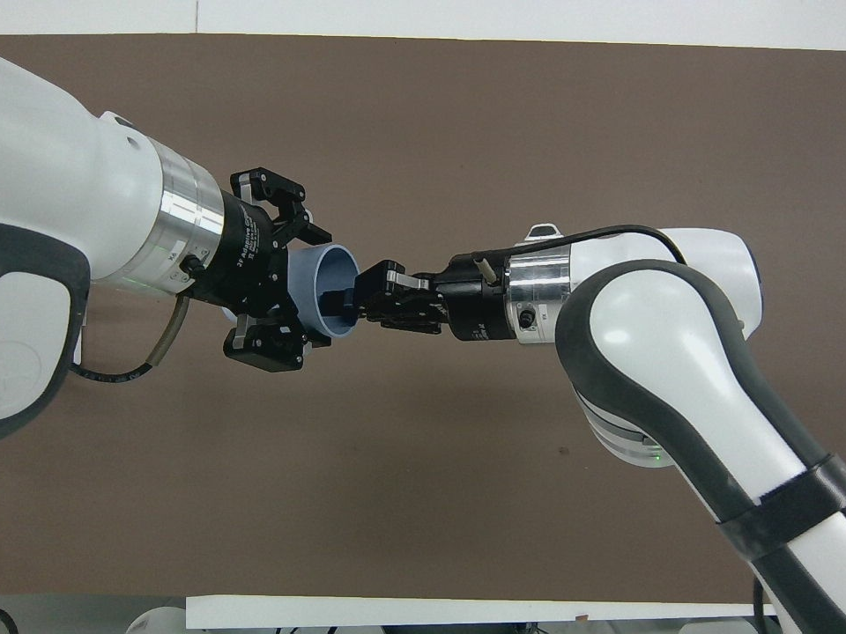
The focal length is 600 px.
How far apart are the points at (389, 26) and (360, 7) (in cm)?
5.2
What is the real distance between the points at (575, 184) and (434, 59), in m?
0.278
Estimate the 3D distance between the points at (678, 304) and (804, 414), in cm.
65.1
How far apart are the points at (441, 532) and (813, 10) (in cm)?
93.7
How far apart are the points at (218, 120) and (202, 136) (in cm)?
3.4
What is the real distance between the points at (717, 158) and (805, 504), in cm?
70.7
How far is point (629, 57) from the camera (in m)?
0.885
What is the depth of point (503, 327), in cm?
48.1
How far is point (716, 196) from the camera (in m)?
0.875
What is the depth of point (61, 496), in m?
0.819
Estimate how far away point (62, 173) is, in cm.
26.8
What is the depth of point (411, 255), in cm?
85.8
